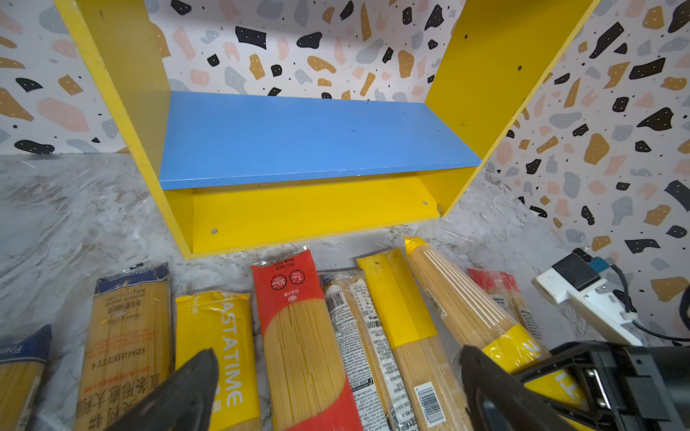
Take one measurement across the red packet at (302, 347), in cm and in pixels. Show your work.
Actual size ≈ 8.2 cm
Endpoints: (265, 358), (336, 338)
Size in pixels = √((336 − 265)² + (358 − 338)²) = 74 px
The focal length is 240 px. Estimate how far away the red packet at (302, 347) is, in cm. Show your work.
Depth = focal length × actual size / size in pixels = 240 × 8.2 / 74 = 26.6 cm
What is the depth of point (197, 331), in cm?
28.6
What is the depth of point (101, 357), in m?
0.255
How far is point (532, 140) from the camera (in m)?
0.659
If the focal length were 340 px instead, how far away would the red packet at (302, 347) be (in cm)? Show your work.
Depth = focal length × actual size / size in pixels = 340 × 8.2 / 74 = 37.7 cm
